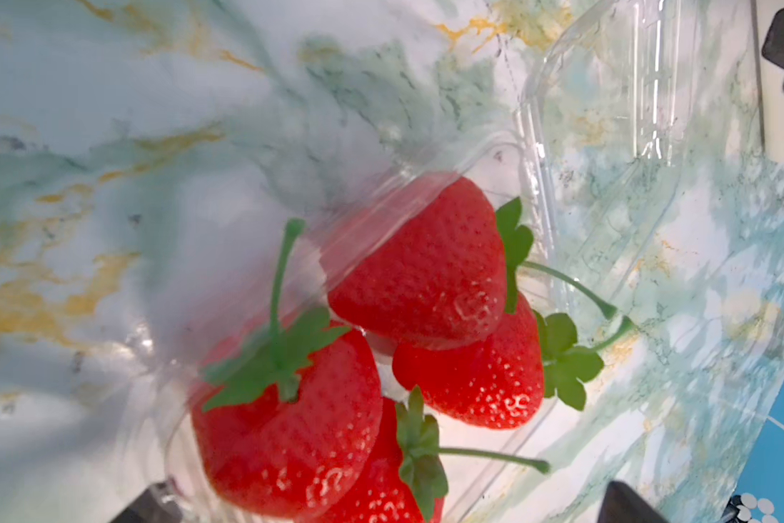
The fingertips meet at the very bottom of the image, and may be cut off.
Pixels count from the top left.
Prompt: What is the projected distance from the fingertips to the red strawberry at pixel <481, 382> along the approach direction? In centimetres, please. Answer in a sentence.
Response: Looking down the gripper's axis, the fingertips are behind the red strawberry at pixel <481, 382> by 3.6 cm.

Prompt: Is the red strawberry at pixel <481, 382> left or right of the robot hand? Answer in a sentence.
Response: Measured against the claw, the red strawberry at pixel <481, 382> lies right.

